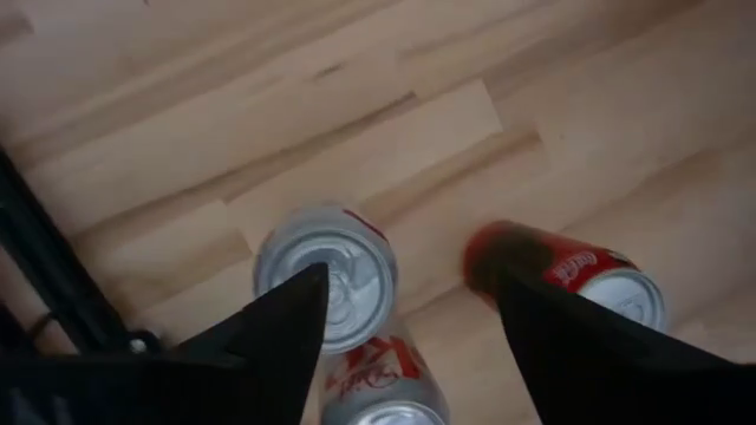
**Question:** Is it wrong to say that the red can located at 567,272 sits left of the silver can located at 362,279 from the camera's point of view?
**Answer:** Yes.

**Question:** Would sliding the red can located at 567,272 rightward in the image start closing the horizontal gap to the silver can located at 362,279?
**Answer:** No.

